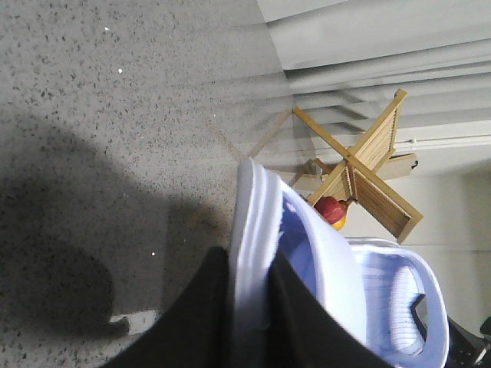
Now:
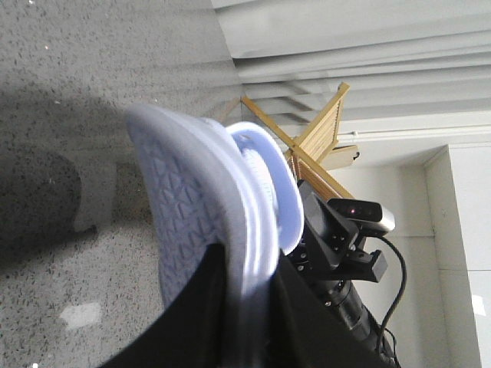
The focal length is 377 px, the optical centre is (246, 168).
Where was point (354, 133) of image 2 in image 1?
[412, 141]
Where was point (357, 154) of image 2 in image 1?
[415, 163]
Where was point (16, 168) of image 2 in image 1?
[95, 183]
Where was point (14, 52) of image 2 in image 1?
[93, 76]
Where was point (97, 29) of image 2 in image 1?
[163, 50]
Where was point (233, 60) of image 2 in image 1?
[284, 72]
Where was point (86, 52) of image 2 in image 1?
[153, 73]
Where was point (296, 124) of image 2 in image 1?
[350, 133]
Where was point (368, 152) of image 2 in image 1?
[428, 160]
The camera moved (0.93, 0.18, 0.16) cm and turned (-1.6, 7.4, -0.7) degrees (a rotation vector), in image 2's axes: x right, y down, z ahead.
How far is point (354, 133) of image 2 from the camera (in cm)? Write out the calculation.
In image 1: (412, 141)
Lens distortion: small
With the camera's turn undone = (412, 141) rotated by (1.6, -7.4, 0.7) degrees = (357, 134)
Parallax in x = 357 - 354 = 3 px, too small to triangulate
Depth ≈ 147.4 cm
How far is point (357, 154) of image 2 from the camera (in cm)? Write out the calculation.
In image 1: (415, 163)
Lens distortion: small
With the camera's turn undone = (415, 163) rotated by (1.6, -7.4, 0.7) degrees = (360, 155)
Parallax in x = 360 - 357 = 3 px, too small to triangulate
Depth ≈ 175.6 cm
